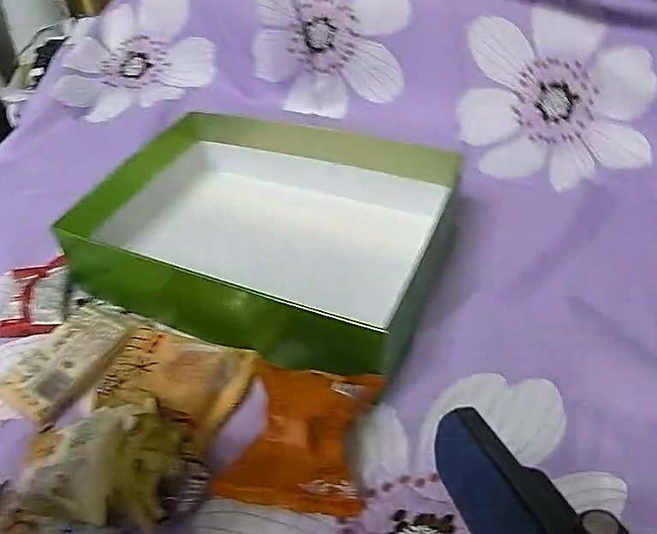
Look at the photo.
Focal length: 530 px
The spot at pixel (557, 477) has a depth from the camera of 27.7 centimetres.
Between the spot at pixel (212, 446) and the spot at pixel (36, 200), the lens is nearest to the spot at pixel (212, 446).
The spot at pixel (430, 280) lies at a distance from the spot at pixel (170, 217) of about 25.3 centimetres.
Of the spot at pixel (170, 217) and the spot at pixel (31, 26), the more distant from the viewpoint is the spot at pixel (31, 26).
